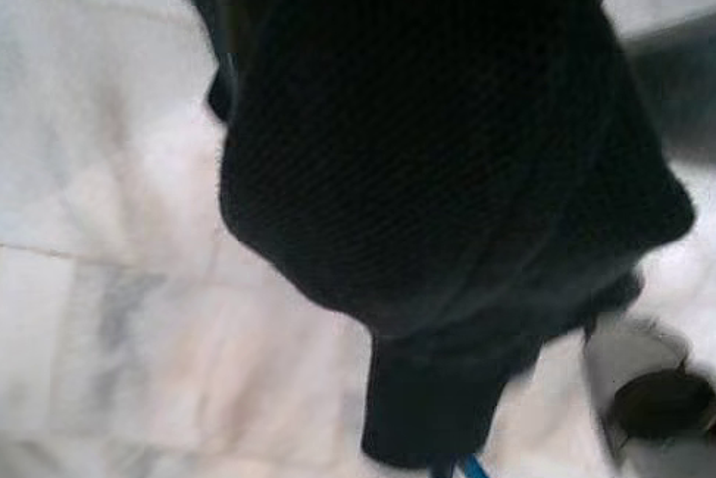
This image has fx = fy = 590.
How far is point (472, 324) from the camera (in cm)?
12.3
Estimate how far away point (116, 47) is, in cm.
69.7
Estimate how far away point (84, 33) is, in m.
0.692
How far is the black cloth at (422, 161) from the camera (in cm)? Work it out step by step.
Actual span ≈ 6.1 cm
Endpoints: (244, 242), (627, 69)
Span in pixels = sqrt((627 - 244)^2 + (242 - 69)^2) = 420 px
Distance from the camera = focal length * actual span / span in pixels = 590 * 6.1 / 420 = 8.6 cm
